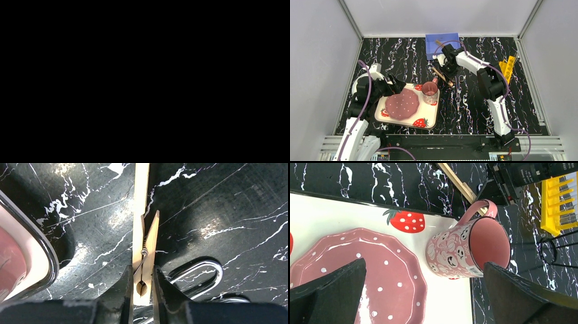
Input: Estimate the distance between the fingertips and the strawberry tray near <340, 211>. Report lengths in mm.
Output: 206 millimetres
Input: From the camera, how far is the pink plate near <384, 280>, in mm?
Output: 306 millimetres
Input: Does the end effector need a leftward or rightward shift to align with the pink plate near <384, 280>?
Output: Left
